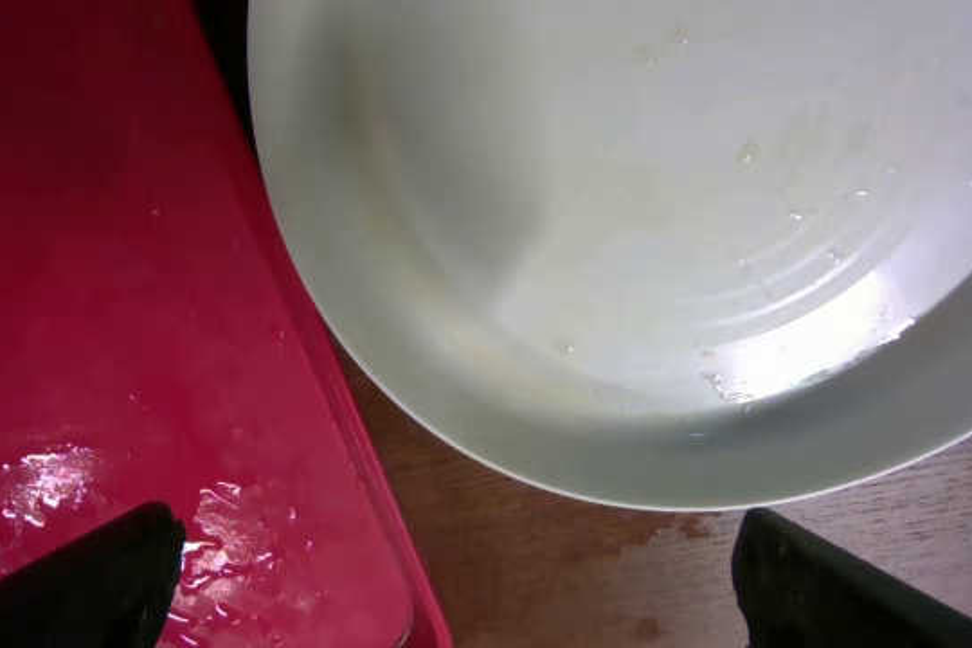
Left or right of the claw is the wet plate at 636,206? right
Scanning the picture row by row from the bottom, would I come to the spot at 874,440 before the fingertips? no
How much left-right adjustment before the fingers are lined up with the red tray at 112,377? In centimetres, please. 10.6 cm to the left
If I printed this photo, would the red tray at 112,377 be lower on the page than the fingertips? no
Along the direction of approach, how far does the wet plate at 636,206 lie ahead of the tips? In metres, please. 0.071 m
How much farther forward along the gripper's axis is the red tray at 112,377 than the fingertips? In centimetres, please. 8.4 cm
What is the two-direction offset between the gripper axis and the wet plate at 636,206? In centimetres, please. 4.5 cm to the right, then 3.7 cm up
